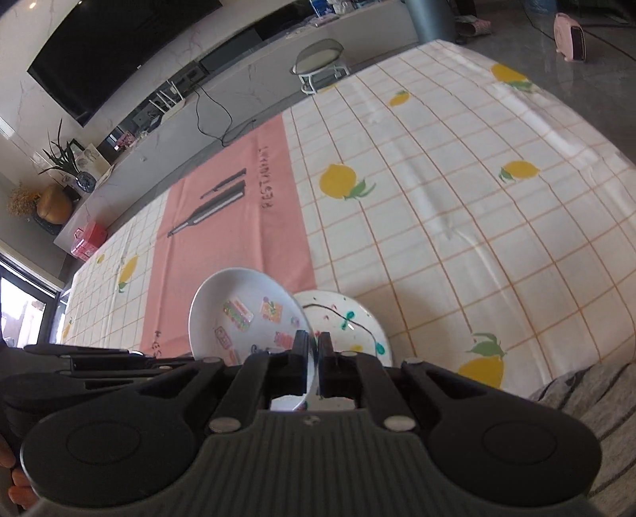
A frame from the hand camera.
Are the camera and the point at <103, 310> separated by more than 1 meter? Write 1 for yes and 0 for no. 0
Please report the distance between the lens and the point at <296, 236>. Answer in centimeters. The camera is 35.1 centimeters from the point at <296, 236>.
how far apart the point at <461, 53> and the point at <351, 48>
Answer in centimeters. I'd say 124.0 centimeters.
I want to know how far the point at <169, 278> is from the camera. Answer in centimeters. Close to 43.5 centimeters.
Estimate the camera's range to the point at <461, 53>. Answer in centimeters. The point at <461, 53> sits about 40.1 centimeters away.
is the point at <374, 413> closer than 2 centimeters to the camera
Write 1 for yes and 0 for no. 0
